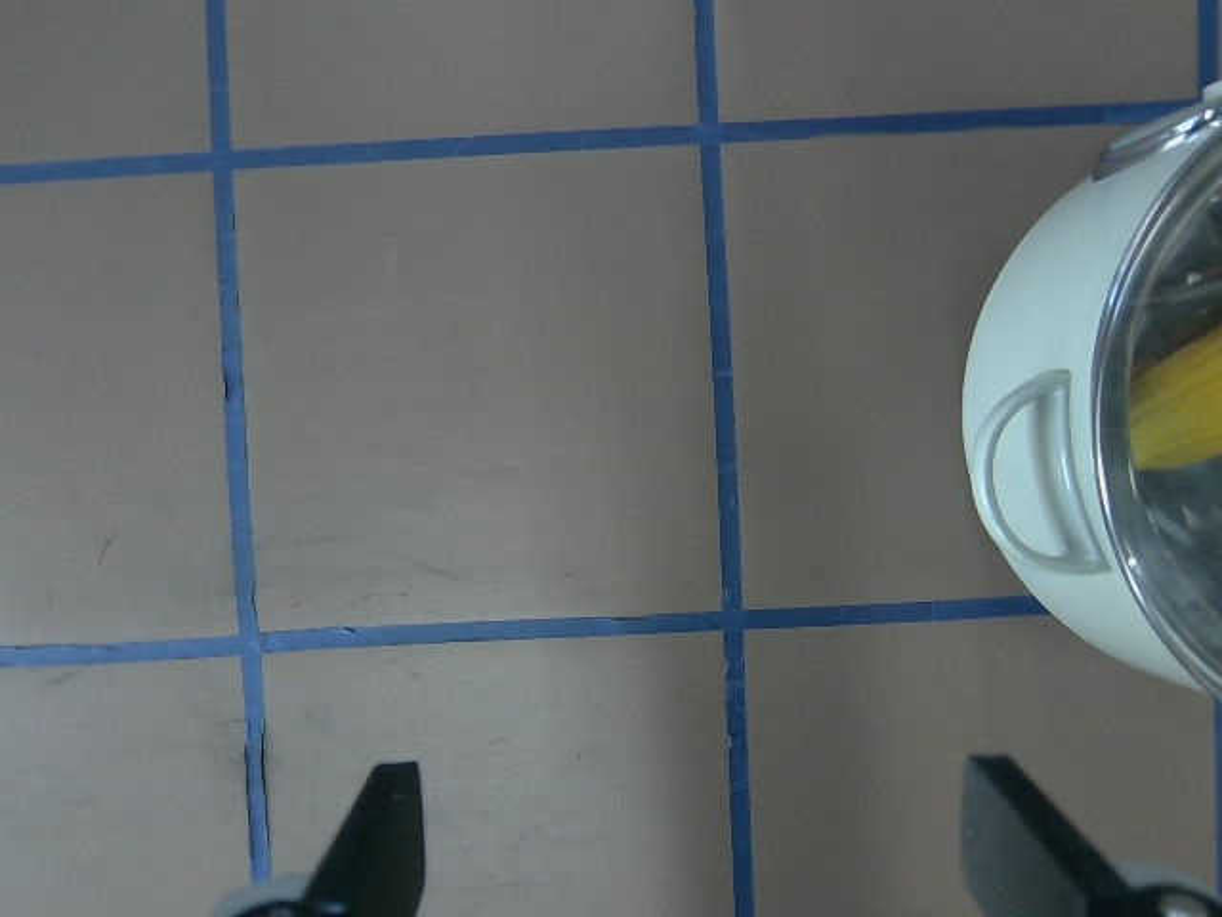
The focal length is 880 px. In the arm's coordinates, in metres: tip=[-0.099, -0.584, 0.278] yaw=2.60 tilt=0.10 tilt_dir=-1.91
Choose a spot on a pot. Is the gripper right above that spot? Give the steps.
Pot: at (1041, 469)
Where the gripper would land: (653, 573)
Offset right in the picture ≈ 0.139 m
Offset up in the picture ≈ 0.051 m
Picture right, in the arm's axes = (cos(yaw), sin(yaw)) = (cos(2.60), sin(2.60)) = (-0.857, 0.516)
Picture up, in the arm's axes = (-sin(yaw), cos(yaw)) = (-0.516, -0.857)
Move = offset right * picture right + offset up * picture up = 0.139 * (-0.857, 0.516) + 0.051 * (-0.516, -0.857) = (-0.145, 0.028) m
Target = tip + move = (-0.099, -0.584) + (-0.145, 0.028) = (-0.244, -0.556) m
Length of the move = sqrt((-0.145)^2 + 0.028^2) = 0.148 m
Lined up (within 0.02 m)? 0.148 >= 0.02, so no
